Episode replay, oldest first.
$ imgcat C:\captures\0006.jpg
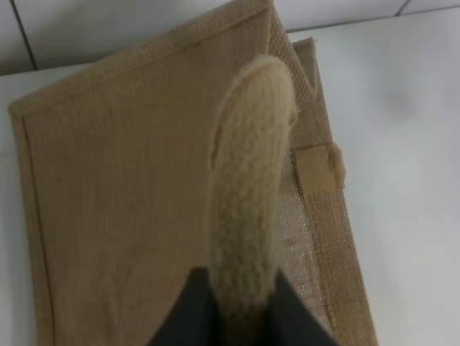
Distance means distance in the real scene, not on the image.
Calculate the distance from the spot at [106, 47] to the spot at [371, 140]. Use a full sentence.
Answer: A straight line from the spot at [106, 47] to the spot at [371, 140] would be 29.9 cm long.
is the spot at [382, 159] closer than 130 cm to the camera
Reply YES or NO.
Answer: YES
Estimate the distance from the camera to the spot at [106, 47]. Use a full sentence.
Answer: In this image, the depth of the spot at [106, 47] is roughly 53.6 cm.
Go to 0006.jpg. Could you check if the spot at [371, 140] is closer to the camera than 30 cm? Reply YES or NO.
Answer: NO
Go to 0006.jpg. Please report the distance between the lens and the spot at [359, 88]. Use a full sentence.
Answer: The z-distance from the camera to the spot at [359, 88] is 57.3 cm.
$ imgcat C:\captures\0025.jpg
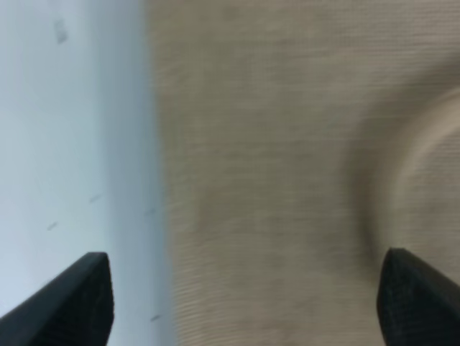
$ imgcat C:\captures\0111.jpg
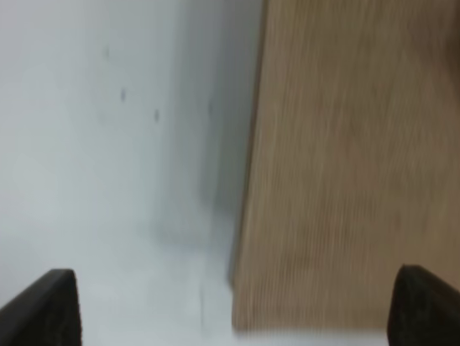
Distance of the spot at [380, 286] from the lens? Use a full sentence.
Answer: The spot at [380, 286] is at a depth of 32.6 cm.
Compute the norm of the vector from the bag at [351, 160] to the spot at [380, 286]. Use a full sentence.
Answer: As the crow flies, the bag at [351, 160] to the spot at [380, 286] is 8.2 cm.
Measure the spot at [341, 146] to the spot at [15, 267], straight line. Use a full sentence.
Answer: The real-world distance between the spot at [341, 146] and the spot at [15, 267] is approximately 23.3 cm.
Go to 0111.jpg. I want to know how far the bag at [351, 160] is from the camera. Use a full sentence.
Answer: The distance between the lens and the bag at [351, 160] is 31.0 cm.
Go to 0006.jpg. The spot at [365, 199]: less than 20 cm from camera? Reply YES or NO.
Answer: NO
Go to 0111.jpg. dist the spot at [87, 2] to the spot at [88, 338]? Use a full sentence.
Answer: The spot at [87, 2] and the spot at [88, 338] sit about 22.9 cm from each other.
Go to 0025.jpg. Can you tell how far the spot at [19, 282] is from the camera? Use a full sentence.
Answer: Measured from the camera, the spot at [19, 282] is 26.0 cm away.
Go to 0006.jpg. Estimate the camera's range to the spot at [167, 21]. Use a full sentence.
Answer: The spot at [167, 21] has a depth from the camera of 51.6 cm.
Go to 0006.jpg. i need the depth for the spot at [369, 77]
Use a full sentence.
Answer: The spot at [369, 77] appears at a camera distance of 57.9 cm.
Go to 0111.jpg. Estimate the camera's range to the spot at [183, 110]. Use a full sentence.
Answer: The estimated depth of the spot at [183, 110] from the camera is 33.2 cm.
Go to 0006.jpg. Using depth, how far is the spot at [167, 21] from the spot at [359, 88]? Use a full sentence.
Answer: The spot at [167, 21] and the spot at [359, 88] are 22.2 cm apart.
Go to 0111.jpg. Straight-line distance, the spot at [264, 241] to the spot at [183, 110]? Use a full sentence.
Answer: The vector from the spot at [264, 241] to the spot at [183, 110] has a length of 9.9 cm.
